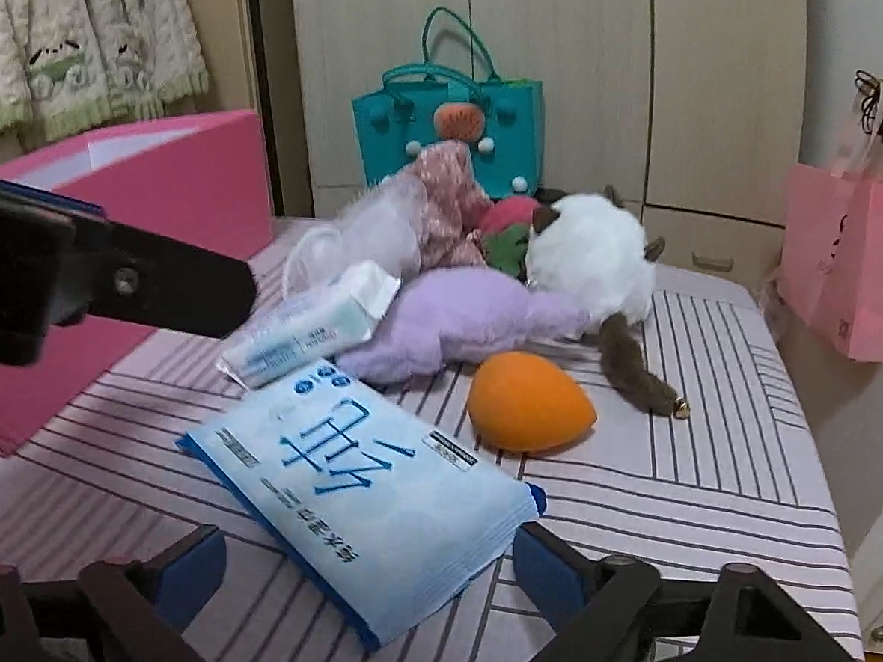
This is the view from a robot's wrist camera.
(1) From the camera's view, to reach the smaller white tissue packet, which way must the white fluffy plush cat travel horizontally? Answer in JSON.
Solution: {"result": "left"}
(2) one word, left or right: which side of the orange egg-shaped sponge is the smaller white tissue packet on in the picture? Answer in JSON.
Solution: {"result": "left"}
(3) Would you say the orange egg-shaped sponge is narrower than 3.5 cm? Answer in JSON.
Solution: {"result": false}
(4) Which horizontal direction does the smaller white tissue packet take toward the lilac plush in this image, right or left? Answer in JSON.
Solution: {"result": "right"}
